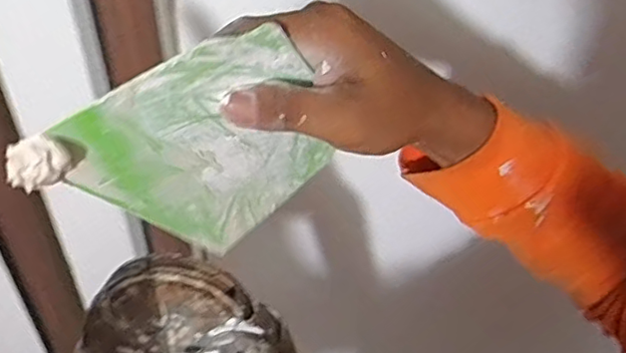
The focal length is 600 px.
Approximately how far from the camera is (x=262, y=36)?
0.886ft

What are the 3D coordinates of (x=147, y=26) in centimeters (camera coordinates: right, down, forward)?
(-16.9, -15.2, 61.0)

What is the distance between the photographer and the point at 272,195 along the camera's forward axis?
0.380m

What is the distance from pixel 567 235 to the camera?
1.245 feet

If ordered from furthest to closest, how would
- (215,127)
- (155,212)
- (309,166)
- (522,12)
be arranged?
(522,12)
(309,166)
(155,212)
(215,127)

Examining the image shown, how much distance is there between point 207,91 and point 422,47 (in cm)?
36.6

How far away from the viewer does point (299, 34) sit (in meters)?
0.284

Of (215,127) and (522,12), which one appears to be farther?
(522,12)

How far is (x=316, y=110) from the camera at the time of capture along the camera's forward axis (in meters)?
0.286

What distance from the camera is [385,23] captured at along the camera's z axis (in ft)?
1.942

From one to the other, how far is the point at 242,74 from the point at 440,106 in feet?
0.355

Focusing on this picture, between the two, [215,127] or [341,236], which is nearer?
[215,127]

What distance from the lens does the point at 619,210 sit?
38.2 centimetres

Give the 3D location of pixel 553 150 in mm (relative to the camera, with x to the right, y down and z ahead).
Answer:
(144, -16, 358)

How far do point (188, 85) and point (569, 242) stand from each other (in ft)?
0.853

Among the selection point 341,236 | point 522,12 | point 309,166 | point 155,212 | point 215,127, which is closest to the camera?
point 215,127

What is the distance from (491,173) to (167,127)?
18.7cm

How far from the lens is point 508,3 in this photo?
0.562 m

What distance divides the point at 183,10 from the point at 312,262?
1.267 ft

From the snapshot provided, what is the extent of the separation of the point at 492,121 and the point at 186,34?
0.365 m

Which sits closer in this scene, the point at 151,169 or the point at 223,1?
the point at 151,169

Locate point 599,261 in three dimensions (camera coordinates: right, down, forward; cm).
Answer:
(18.5, 5.5, 38.8)

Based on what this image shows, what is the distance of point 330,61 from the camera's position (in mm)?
292
